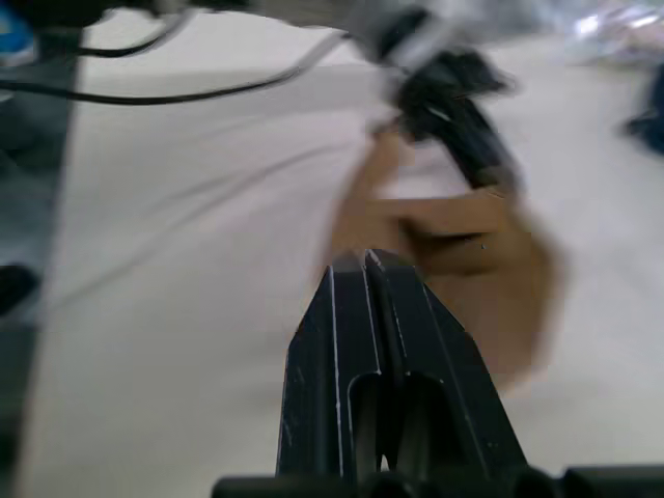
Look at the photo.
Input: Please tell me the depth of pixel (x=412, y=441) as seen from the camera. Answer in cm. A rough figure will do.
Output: Close to 6 cm.
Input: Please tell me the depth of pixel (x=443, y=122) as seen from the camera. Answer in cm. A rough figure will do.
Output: Close to 25 cm.
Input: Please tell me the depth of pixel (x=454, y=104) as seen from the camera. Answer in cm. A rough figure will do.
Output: Close to 25 cm.
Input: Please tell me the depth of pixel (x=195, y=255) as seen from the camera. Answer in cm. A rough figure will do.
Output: Close to 25 cm.
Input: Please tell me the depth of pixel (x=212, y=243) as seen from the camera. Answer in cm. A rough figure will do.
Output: Close to 25 cm.
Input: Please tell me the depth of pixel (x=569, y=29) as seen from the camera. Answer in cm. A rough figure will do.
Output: Close to 47 cm.
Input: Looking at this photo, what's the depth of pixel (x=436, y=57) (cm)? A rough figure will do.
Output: 26 cm.
